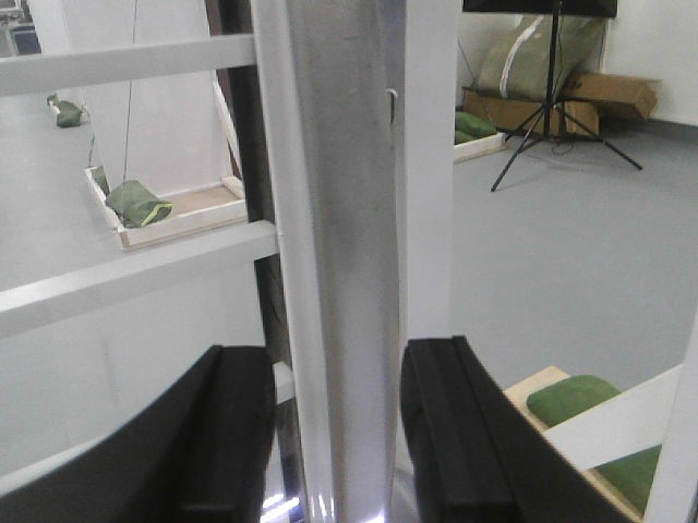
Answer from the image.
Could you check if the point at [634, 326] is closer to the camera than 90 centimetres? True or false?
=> False
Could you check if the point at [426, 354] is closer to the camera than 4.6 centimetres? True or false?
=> False
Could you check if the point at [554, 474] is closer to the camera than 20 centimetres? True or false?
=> True
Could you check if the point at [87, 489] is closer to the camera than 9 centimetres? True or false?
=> True
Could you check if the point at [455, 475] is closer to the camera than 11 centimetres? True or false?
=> True
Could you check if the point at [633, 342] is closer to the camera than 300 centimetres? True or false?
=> True
